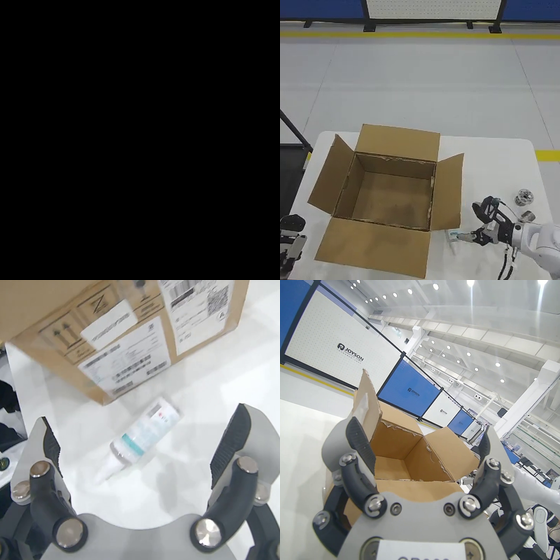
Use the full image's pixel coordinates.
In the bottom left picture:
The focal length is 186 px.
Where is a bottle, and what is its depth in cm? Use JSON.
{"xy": [144, 432], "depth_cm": 22.7}
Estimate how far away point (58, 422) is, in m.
0.299
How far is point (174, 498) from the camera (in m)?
0.216
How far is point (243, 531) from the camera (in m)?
0.188
